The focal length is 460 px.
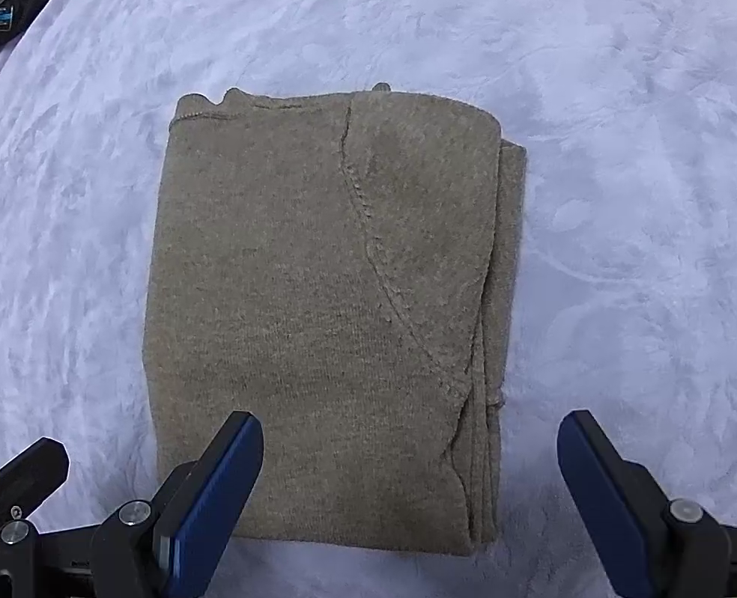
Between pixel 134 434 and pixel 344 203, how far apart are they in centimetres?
22.8

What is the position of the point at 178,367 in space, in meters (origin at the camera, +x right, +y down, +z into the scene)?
(-0.107, 0.038, 0.241)

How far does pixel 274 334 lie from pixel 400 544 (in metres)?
0.130

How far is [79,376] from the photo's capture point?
12.83 inches

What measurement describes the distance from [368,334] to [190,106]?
0.710ft

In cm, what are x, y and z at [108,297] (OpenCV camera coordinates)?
(-21.2, -0.1, 33.3)

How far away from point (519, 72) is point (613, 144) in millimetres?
84

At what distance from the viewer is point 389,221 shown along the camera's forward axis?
23.7cm

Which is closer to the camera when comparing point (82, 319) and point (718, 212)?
point (718, 212)

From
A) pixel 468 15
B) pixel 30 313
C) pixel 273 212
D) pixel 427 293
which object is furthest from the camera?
pixel 30 313

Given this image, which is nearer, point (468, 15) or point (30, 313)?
point (468, 15)

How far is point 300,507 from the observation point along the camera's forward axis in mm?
234

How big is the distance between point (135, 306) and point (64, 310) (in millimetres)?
94

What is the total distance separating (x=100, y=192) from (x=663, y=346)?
0.450 meters

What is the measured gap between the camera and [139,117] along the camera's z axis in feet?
1.194

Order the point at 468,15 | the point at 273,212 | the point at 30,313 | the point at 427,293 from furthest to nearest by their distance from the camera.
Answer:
the point at 30,313 → the point at 468,15 → the point at 273,212 → the point at 427,293

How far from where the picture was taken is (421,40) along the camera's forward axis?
0.303 meters

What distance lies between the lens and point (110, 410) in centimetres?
31.1

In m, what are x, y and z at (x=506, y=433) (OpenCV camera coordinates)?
(0.076, 0.075, 0.241)

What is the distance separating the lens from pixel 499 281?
0.252 meters

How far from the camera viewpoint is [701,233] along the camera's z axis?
229mm

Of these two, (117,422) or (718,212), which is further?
(117,422)

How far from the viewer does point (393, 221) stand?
237 mm
